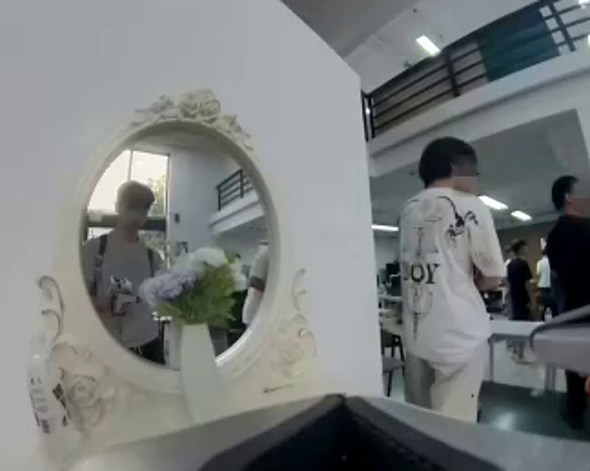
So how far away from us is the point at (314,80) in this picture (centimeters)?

99 centimeters

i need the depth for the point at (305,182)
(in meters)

0.87 meters

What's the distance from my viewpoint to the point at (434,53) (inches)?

123 inches

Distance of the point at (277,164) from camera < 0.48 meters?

Nope

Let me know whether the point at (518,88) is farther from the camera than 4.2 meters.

Nope

